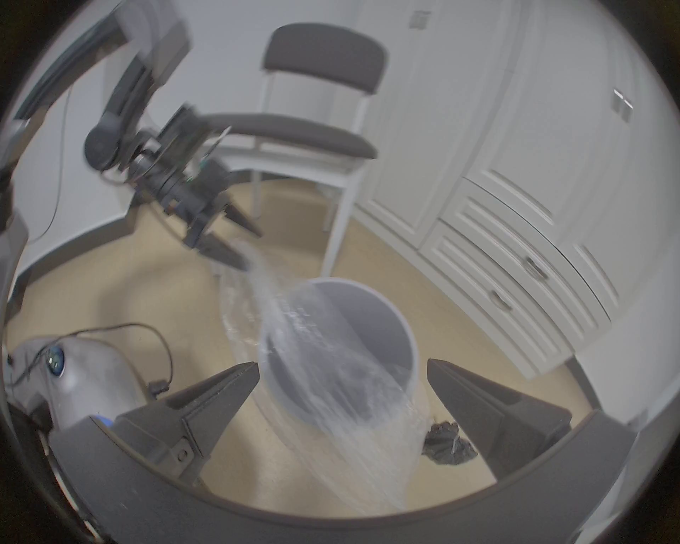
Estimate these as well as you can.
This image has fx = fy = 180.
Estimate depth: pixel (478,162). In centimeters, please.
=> 47.6 cm
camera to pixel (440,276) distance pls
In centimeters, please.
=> 75.3 cm
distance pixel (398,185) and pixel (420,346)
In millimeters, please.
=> 652 mm
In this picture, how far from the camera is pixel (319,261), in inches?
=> 27.1 in
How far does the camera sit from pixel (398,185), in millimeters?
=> 740 mm
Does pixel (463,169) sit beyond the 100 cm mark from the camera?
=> no
